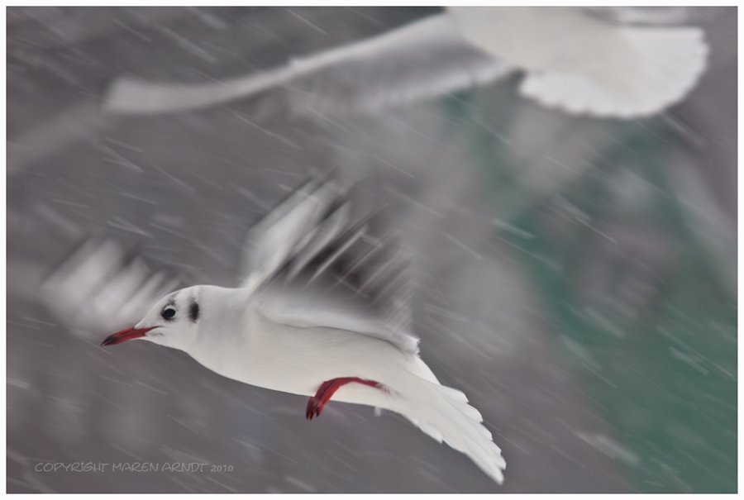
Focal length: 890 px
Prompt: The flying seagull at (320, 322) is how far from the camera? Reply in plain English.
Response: From the viewpoint of this photo, the flying seagull at (320, 322) is 0.738 m away.

